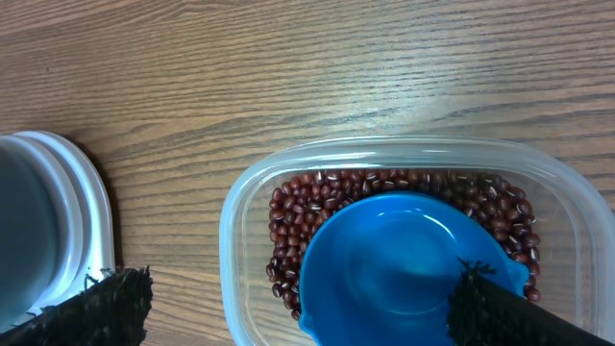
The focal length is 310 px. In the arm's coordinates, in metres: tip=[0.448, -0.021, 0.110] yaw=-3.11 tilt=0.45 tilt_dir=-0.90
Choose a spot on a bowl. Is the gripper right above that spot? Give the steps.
Bowl: at (575, 222)
Spot straight below the gripper: (334, 241)
Error right in the picture ≈ 0.090 m
Error up in the picture ≈ 0.015 m
Picture right, in the arm's axes = (cos(yaw), sin(yaw)) = (cos(-3.11), sin(-3.11)) = (-1.000, -0.032)
Picture up, in the arm's axes = (-sin(yaw), cos(yaw)) = (0.032, -1.000)
Move = error right × picture right + error up × picture up = 0.090 × (-1.000, -0.032) + 0.015 × (0.032, -1.000) = (-0.090, -0.018) m
Target = tip + move = (0.448, -0.021) + (-0.090, -0.018) = (0.358, -0.039) m
Distance to move = √((-0.090)² + (-0.018)²) = 0.092 m
Lined up (within 0.02 m)? 0.092 ≥ 0.02, so no
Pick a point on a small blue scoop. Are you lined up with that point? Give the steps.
Small blue scoop: at (381, 268)
Spot straight below the gripper: (334, 241)
Error right in the picture ≈ 0.020 m
Error up in the picture ≈ -0.016 m
Picture right, in the arm's axes = (cos(yaw), sin(yaw)) = (cos(-3.11), sin(-3.11)) = (-1.000, -0.032)
Picture up, in the arm's axes = (-sin(yaw), cos(yaw)) = (0.032, -1.000)
Move = error right × picture right + error up × picture up = 0.020 × (-1.000, -0.032) + (-0.016) × (0.032, -1.000) = (-0.021, 0.015) m
Target = tip + move = (0.448, -0.021) + (-0.021, 0.015) = (0.427, -0.006) m
Distance to move = √((-0.021)² + 0.015²) = 0.026 m
Lined up (within 0.02 m)? 0.026 ≥ 0.02, so no
